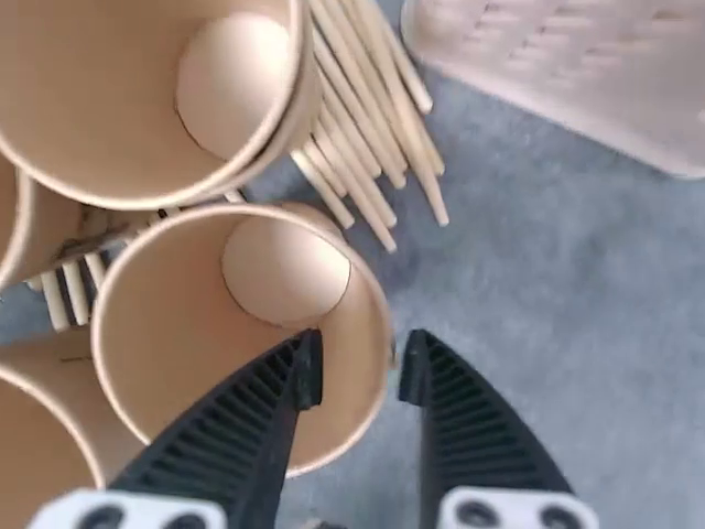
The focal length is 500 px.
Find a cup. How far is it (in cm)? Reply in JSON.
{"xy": [221, 281], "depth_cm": 21.3}
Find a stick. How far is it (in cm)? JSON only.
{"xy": [314, 176], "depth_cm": 21.1}
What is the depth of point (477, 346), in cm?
22.0
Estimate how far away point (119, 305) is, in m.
0.137
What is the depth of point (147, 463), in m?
0.084
